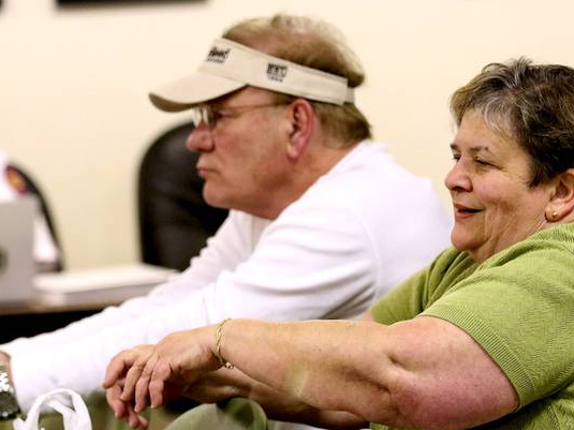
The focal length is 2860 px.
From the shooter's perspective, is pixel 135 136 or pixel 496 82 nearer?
pixel 496 82

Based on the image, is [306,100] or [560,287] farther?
[306,100]

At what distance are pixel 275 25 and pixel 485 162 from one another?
155 centimetres

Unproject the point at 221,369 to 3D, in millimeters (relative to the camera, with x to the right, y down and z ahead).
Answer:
(-92, 217, 4018)

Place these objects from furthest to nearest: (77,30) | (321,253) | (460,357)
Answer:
(77,30) > (321,253) > (460,357)

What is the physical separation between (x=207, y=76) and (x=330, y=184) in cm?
39

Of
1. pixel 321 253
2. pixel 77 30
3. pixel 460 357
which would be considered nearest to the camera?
pixel 460 357

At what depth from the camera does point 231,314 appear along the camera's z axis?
4.50 m

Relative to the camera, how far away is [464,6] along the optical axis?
9.36 meters

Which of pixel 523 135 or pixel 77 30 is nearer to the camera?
pixel 523 135

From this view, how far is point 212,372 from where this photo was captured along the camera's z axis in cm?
398

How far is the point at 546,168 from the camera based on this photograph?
3.42 m

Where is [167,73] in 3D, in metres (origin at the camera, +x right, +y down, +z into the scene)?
(-0.39, -0.47, 9.41)

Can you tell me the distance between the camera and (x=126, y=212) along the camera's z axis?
9.50 meters

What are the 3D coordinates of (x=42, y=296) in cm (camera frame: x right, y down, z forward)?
(-63, 21, 734)

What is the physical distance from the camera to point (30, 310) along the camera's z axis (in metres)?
7.00

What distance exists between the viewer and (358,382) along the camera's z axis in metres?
3.28

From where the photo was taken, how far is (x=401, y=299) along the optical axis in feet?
12.8

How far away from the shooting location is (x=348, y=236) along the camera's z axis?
4.54 meters

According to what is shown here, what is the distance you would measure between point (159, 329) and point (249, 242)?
80cm

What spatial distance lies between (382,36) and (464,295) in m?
6.21

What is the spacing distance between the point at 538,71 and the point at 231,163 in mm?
1537

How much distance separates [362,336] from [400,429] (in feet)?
1.25
